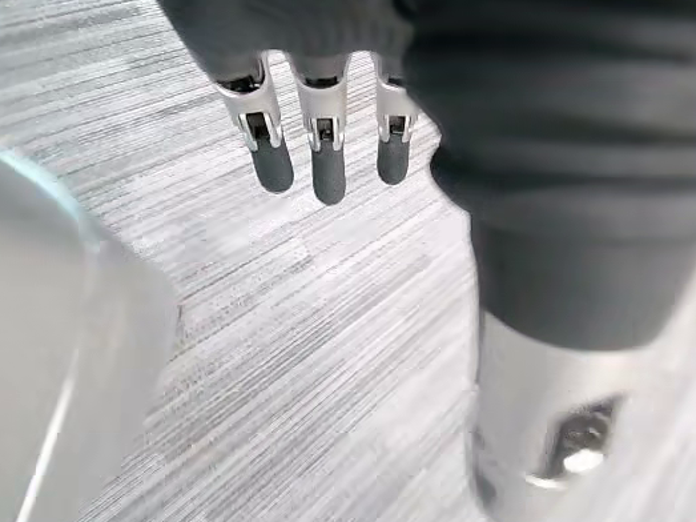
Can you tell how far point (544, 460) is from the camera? ~5.8 inches
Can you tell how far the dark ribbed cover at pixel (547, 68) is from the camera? ~1.8 inches
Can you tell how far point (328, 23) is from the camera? ~2.7 inches
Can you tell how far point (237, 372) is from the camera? ~20.3 inches
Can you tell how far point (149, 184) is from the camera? ~18.4 inches
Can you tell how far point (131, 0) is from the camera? ~18.5 inches
